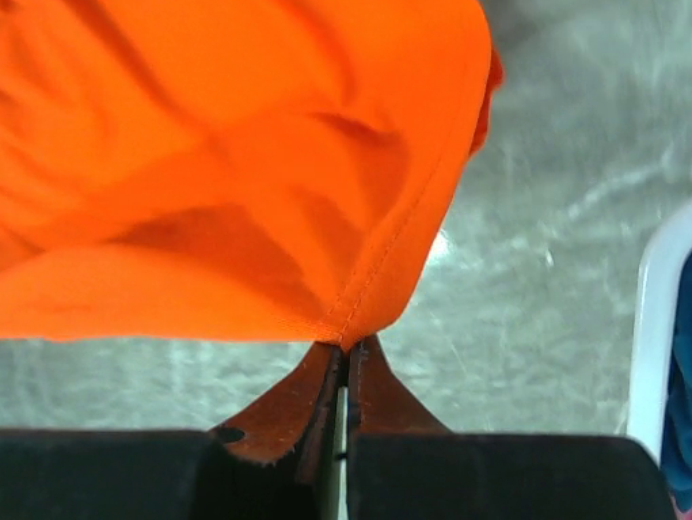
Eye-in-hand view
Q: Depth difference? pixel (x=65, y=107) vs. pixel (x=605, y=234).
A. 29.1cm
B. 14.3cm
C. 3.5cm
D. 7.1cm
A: D. 7.1cm
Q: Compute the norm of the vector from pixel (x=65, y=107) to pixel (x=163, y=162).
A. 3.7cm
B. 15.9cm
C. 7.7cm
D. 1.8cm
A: C. 7.7cm
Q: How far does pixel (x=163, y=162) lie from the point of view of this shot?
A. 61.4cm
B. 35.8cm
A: B. 35.8cm
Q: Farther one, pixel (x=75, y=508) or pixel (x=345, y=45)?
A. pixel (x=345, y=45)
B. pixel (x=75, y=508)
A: A. pixel (x=345, y=45)
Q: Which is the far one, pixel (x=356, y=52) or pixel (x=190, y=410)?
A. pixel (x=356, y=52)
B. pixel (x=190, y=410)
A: B. pixel (x=190, y=410)
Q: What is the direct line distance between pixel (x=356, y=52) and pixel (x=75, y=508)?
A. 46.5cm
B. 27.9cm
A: B. 27.9cm
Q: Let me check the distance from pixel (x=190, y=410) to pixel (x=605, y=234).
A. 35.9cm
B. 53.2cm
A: A. 35.9cm
